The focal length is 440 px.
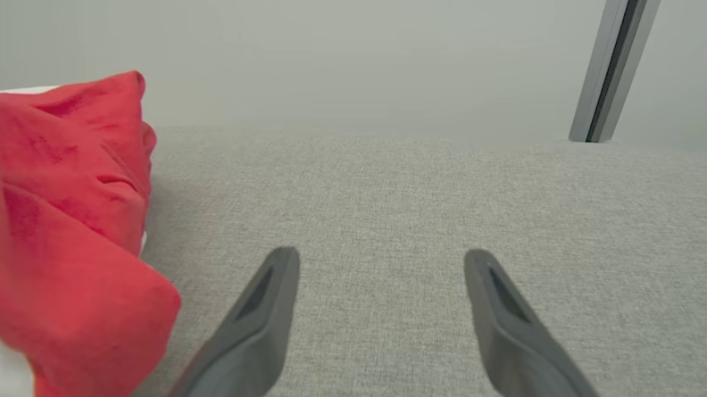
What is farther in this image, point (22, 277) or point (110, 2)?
point (110, 2)

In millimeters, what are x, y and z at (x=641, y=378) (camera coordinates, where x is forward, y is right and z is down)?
(167, 120, 75)

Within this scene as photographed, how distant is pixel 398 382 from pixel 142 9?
69.1cm

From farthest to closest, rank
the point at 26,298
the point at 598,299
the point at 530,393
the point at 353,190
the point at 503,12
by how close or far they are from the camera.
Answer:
the point at 503,12 > the point at 353,190 > the point at 598,299 > the point at 26,298 > the point at 530,393

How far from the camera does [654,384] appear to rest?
164mm

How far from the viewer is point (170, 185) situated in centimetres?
33.2

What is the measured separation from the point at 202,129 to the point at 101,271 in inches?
12.17

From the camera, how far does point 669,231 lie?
0.247 metres

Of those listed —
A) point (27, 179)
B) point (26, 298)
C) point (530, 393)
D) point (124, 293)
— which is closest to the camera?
point (530, 393)

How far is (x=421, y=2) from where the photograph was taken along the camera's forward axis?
0.617 meters

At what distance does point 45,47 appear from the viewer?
2.406ft

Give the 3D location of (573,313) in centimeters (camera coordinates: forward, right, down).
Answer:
(19.8, 10.5, 5.5)

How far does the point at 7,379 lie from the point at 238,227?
0.161 metres

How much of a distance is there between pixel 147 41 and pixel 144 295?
0.661m

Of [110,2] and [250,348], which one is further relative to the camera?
[110,2]

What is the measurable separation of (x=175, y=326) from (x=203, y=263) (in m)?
0.046

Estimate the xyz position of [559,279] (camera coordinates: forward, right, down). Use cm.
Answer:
(21.8, 10.7, 4.2)

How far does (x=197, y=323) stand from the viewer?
0.687ft

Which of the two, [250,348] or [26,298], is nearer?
[250,348]

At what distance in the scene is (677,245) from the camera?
23.5 cm

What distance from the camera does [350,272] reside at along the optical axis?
233 millimetres

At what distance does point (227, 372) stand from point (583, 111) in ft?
2.335

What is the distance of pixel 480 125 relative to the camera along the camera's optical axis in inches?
27.19
